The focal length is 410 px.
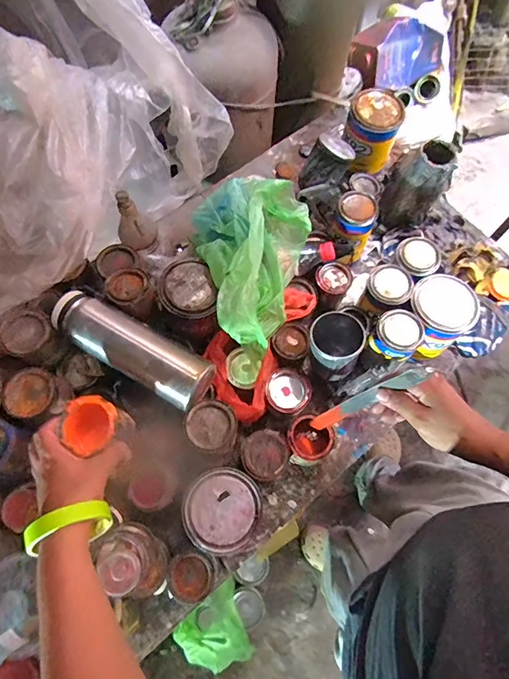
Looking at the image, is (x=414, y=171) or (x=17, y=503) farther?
(x=414, y=171)

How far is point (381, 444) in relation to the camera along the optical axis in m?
1.320

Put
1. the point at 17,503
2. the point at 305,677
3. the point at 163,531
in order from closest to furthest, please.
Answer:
the point at 17,503 → the point at 163,531 → the point at 305,677

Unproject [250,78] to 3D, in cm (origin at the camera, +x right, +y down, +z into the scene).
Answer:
(-0.8, -54.9, 86.7)

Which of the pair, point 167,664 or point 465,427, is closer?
point 465,427

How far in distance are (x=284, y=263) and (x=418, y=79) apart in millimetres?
1073

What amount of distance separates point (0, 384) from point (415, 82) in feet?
4.762

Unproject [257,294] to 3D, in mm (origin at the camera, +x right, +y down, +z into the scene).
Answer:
(5, -68, 631)

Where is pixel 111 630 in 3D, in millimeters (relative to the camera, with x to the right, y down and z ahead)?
(-129, 264, 374)

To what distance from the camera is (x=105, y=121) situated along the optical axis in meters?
0.744

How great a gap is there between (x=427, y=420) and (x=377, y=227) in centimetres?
47.6

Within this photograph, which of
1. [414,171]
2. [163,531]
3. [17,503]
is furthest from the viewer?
[414,171]

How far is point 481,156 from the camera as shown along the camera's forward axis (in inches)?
75.69

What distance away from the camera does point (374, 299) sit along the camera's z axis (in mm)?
674

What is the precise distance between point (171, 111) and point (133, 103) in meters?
0.077

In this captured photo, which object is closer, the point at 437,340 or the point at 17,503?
the point at 17,503

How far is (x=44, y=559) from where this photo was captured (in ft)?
1.327

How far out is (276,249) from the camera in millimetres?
702

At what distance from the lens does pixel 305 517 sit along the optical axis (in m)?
1.322

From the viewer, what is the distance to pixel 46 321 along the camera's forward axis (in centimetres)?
62.0

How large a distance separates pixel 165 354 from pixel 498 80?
2.322 metres

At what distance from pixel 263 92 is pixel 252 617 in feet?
4.331

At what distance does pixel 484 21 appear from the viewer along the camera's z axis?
193.4 centimetres
